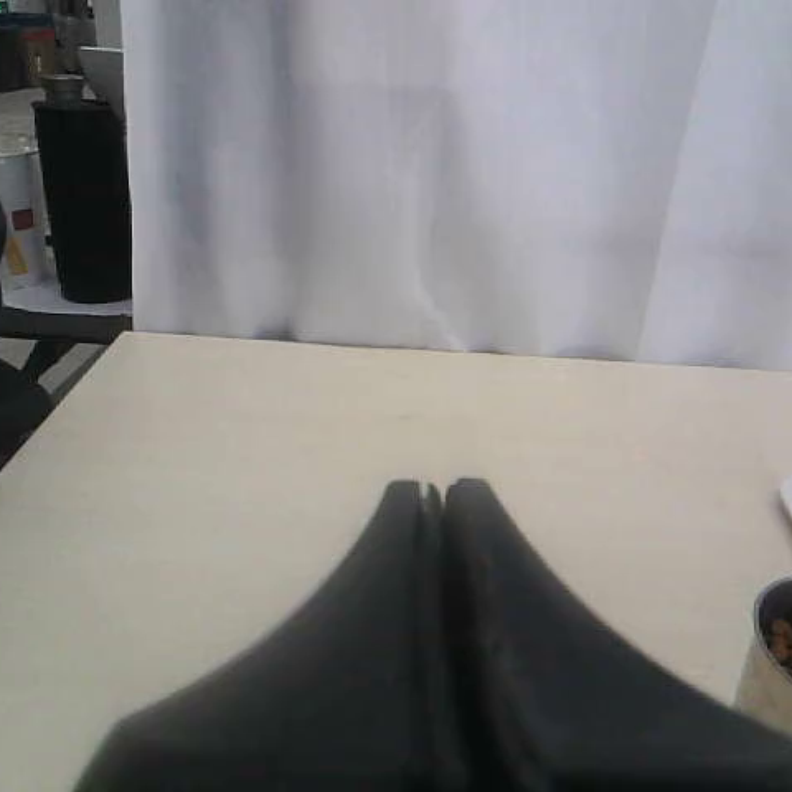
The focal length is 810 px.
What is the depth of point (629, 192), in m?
0.632
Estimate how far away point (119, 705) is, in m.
0.345
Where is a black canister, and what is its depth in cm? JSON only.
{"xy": [78, 131], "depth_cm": 79.2}
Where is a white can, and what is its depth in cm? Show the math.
Pixel: (12, 157)
Edges: (7, 137), (28, 284)
Size in the image = sqrt((28 - 7)^2 + (284 - 137)^2) = 148 px
Actual size ≈ 15.5 cm
Distance = focal length * actual size / size in the image = 810 * 15.5 / 148 = 84.8 cm
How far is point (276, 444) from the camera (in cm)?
53.9
